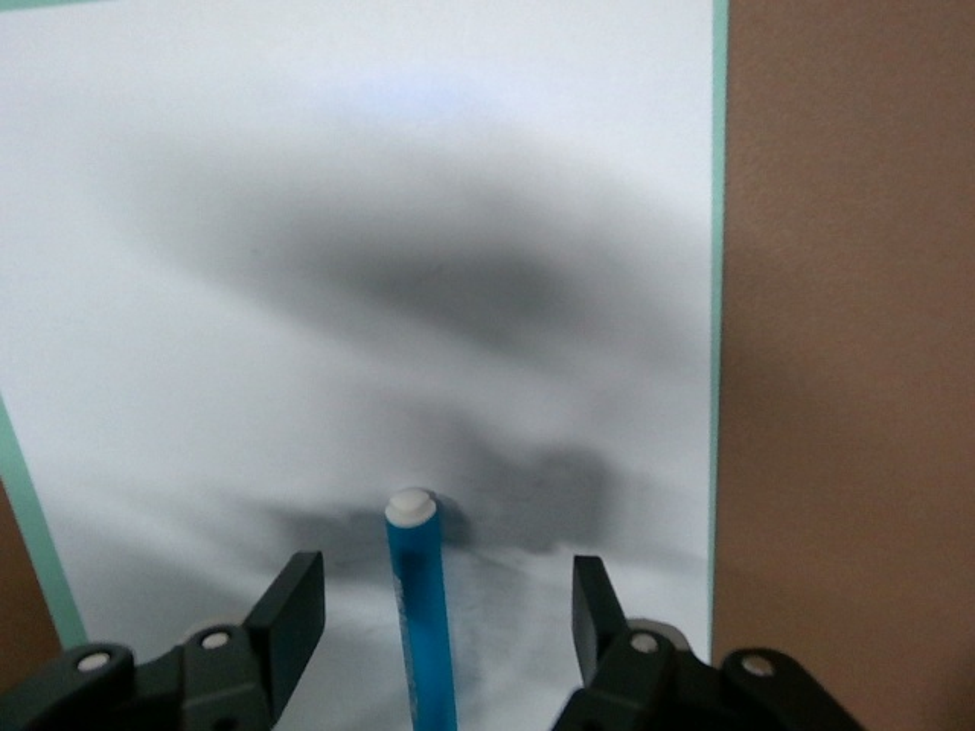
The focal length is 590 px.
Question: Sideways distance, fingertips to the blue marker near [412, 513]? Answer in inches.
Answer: left: 0.5 inches

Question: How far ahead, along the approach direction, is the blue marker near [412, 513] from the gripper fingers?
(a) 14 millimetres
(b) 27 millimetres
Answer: a

